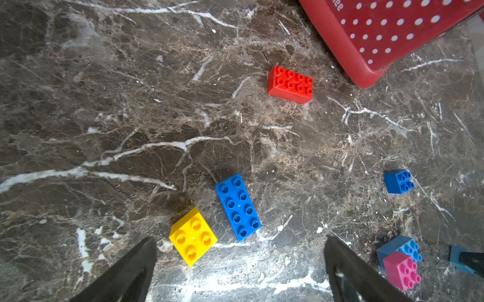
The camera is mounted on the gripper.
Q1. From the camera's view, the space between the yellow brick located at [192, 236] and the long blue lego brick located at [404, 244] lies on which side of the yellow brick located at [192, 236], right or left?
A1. right

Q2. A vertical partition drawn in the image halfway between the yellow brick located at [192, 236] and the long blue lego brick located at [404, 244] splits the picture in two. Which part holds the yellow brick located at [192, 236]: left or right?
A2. left

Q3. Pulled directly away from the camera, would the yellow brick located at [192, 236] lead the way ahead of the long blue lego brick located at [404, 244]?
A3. no

